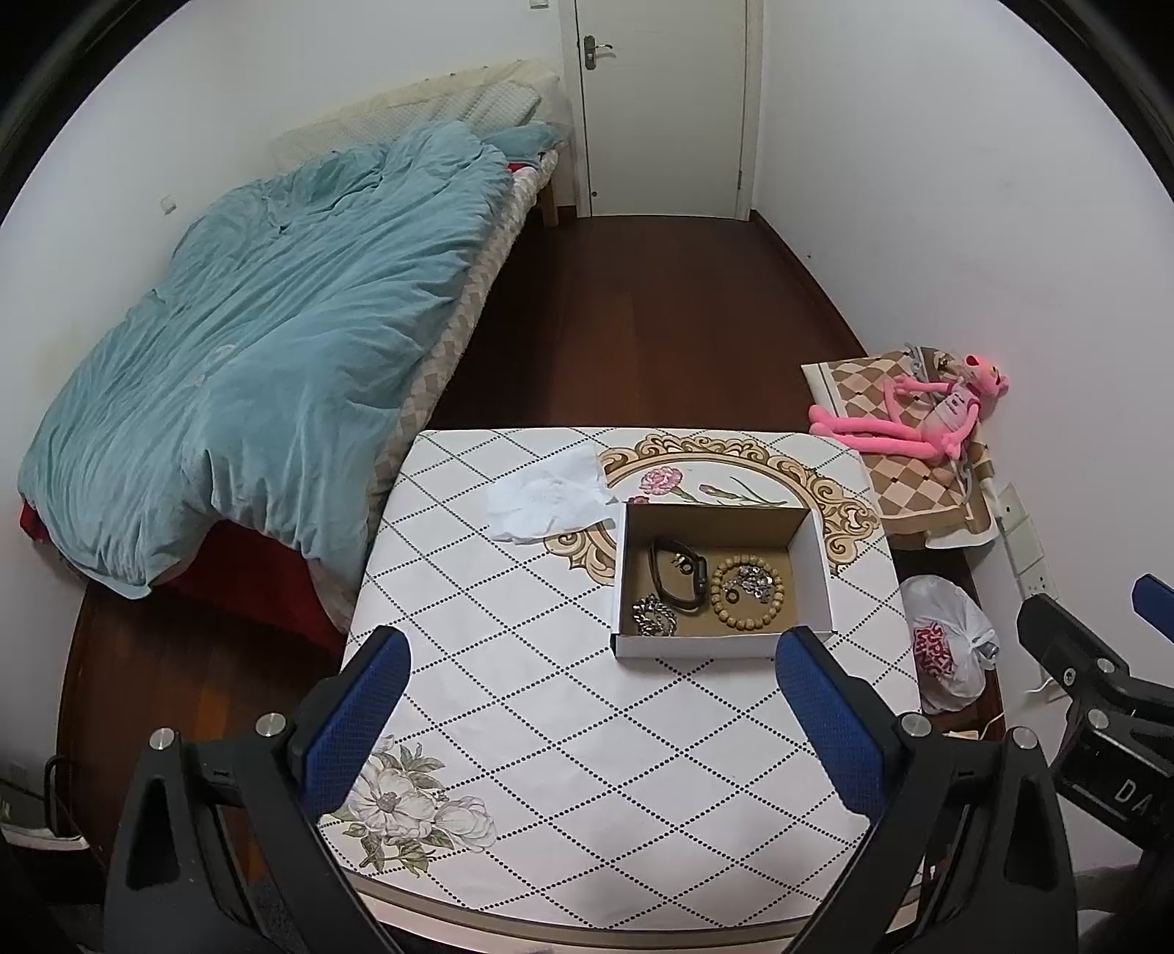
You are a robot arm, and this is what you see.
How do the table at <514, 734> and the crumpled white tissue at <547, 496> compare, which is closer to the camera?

The table.

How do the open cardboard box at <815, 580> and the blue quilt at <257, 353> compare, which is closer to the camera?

The open cardboard box.

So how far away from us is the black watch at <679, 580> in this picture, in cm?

Approx. 41.7 centimeters.

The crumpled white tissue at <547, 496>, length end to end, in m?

Approx. 0.133 meters.

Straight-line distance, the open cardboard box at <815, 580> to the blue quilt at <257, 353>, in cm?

Approx. 64.7 centimeters.

